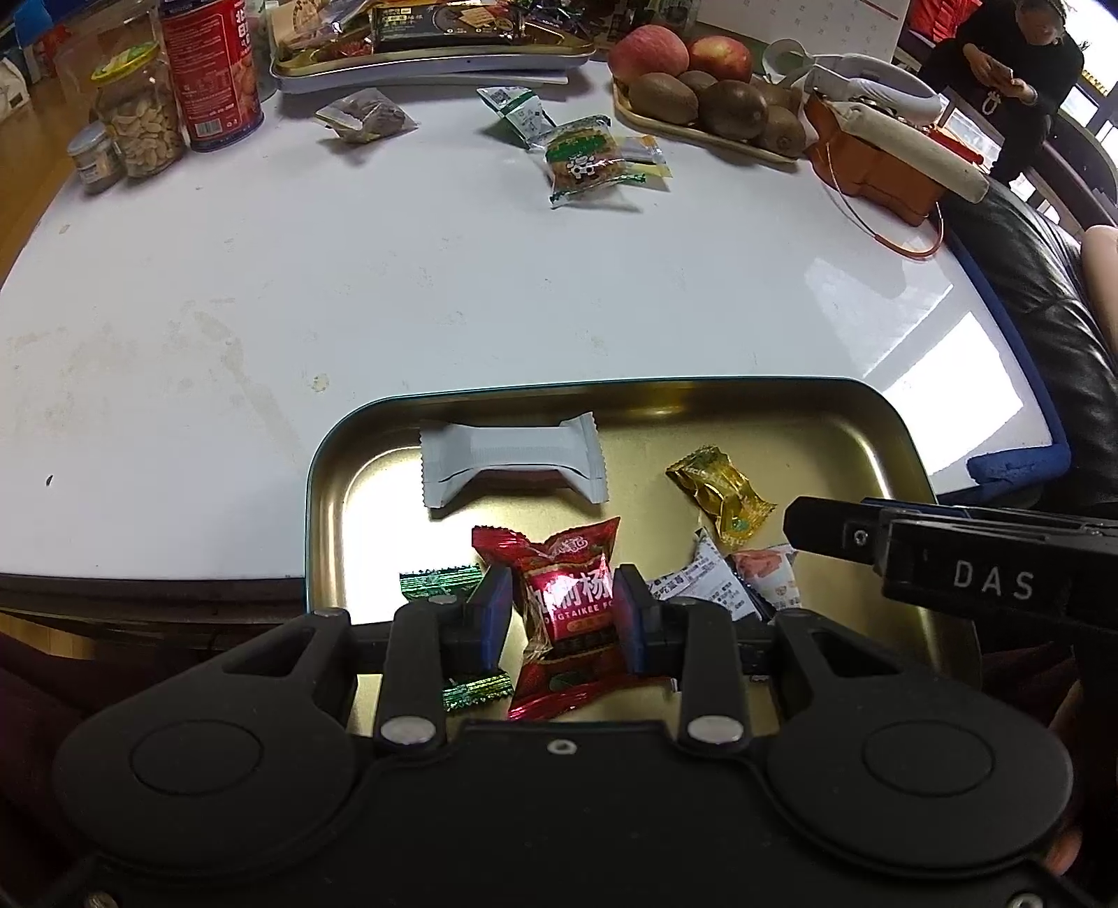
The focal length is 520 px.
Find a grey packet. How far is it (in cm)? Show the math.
Location: (513, 464)
Opposite edges: (422, 473), (603, 457)
Size in the image = √((603 − 422)² + (473 − 457)²) = 182 px
Physical size ≈ 8.0 cm
Distance from the camera = focal length × physical size ÷ size in the image = 520 × 8.0 ÷ 182 = 22.9 cm
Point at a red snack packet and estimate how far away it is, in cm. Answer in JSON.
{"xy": [570, 615], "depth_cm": 18.0}
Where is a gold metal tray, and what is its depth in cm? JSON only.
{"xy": [825, 413], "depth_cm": 28.2}
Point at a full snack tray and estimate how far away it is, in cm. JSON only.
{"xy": [434, 42], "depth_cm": 33.3}
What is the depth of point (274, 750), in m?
0.050
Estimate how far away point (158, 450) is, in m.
0.217
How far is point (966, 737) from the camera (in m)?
0.046
